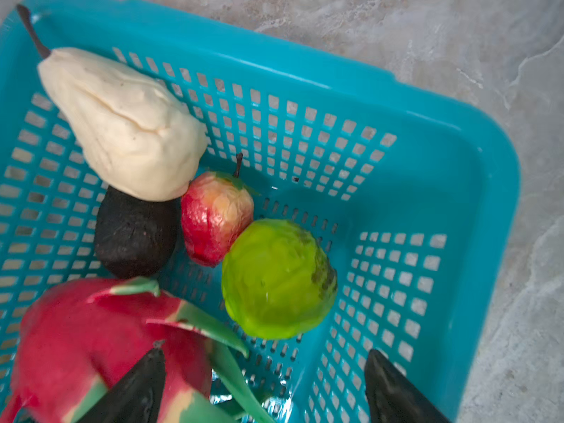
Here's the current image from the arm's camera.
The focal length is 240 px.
Suppose the image is mirrored top-to-bottom; is the black rough-skinned fruit at pixel (137,225) then positioned higher in it than the dragon fruit at pixel (95,323)? No.
To have a horizontal scan of the image reach the dragon fruit at pixel (95,323) only after the small red fruit at pixel (217,203), should it begin at the right or left edge? Right.
Is a small leftward camera yaw a good way to centre the black rough-skinned fruit at pixel (137,225)? Yes.
From the camera's perspective, is 'to the left of the black rough-skinned fruit at pixel (137,225)' a wrong description of where the green fruit at pixel (278,279) is? Yes.
If the camera were pointing due south, would the dragon fruit at pixel (95,323) be east or west of the green fruit at pixel (278,279)? East.
